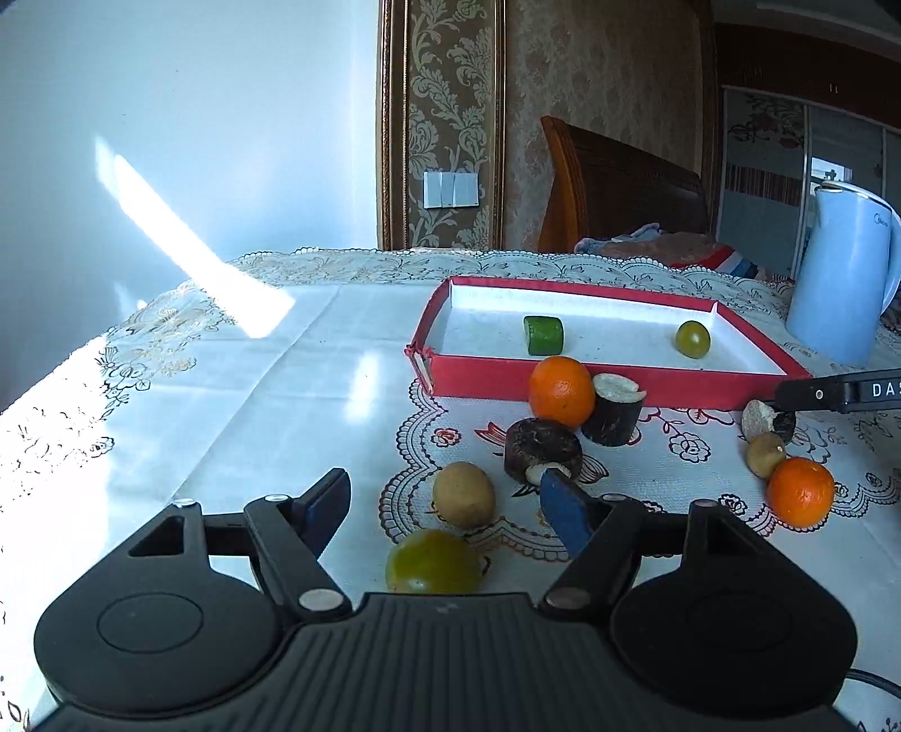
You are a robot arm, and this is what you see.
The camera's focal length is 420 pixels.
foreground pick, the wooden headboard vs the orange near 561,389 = orange
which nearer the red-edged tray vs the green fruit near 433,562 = green fruit
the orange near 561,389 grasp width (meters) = 0.039
